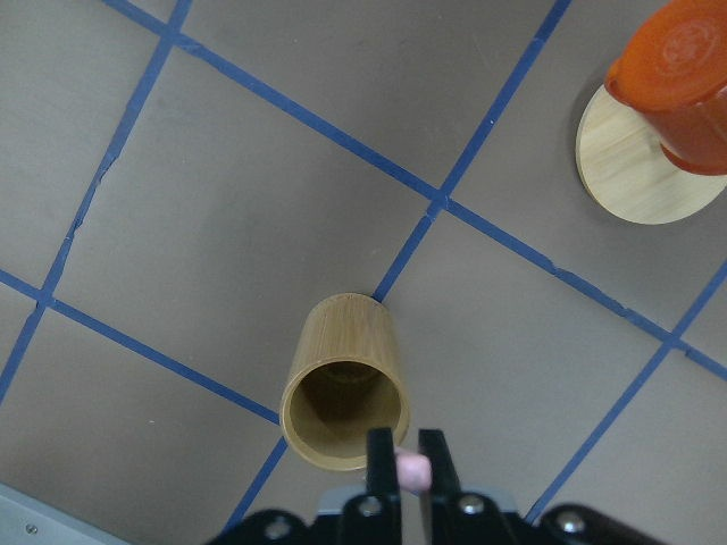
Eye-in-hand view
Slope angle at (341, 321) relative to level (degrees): 89 deg
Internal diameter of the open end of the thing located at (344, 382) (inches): 3.0 in
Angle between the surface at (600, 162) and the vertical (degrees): 89 deg
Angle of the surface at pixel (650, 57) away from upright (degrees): 31 deg
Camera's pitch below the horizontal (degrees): 75 deg
